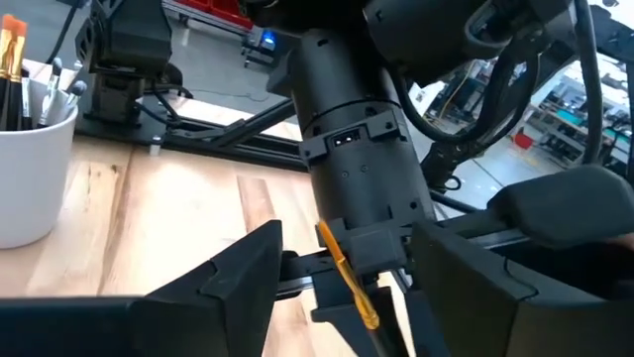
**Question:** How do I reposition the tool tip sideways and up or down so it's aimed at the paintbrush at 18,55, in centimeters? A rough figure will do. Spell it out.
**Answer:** left: twenty-four centimetres, up: six centimetres

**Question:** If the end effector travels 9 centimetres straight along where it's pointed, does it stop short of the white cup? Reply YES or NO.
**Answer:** YES

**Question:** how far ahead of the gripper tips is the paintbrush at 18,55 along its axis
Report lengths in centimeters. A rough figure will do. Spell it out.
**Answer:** sixteen centimetres

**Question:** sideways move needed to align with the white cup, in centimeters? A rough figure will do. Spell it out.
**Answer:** left: twenty-one centimetres

